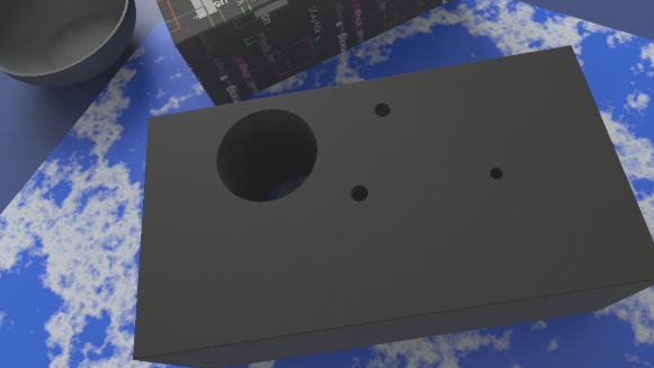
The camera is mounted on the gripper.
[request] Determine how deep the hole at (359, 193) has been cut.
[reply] 1.3 centimetres
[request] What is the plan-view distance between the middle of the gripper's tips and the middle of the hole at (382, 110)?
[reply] 11.1 centimetres
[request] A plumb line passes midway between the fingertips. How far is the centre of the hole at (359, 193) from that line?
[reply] 7.3 centimetres
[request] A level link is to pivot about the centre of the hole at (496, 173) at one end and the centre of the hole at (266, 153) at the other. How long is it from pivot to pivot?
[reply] 9.5 centimetres
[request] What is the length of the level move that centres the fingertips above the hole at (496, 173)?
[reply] 9.3 centimetres
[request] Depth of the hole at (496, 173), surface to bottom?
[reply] 0.8 centimetres
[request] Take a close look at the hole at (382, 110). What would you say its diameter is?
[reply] 0.7 centimetres
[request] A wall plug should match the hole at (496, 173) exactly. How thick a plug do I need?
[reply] 0.5 centimetres
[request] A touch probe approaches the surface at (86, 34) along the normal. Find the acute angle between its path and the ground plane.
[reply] 90°
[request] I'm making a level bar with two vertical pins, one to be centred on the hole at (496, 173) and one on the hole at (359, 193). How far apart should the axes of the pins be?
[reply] 5.5 centimetres
